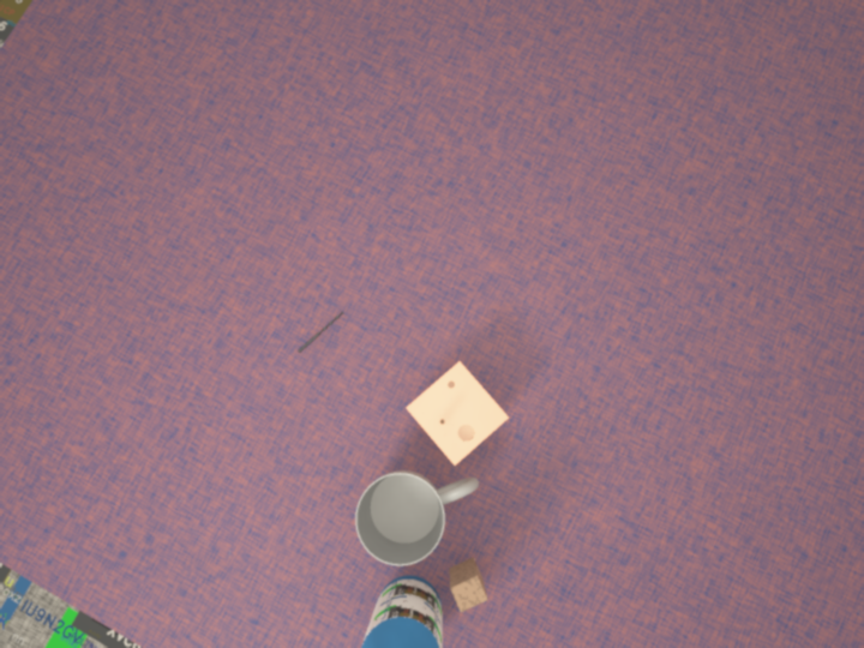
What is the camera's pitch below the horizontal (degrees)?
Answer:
81 degrees
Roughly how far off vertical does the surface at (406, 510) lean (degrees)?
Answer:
90 degrees
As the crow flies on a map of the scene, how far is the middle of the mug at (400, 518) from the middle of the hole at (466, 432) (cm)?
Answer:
9 centimeters
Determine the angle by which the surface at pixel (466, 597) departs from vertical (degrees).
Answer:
90 degrees
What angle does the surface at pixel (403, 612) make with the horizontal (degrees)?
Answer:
90 degrees
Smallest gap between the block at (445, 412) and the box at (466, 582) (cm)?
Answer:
9 centimeters
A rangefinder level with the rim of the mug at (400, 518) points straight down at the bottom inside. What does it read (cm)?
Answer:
6 centimeters
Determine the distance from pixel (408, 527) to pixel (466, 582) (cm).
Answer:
9 centimeters
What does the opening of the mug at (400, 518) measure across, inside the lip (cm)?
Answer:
7 centimeters
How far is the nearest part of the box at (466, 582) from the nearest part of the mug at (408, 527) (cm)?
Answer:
3 centimeters
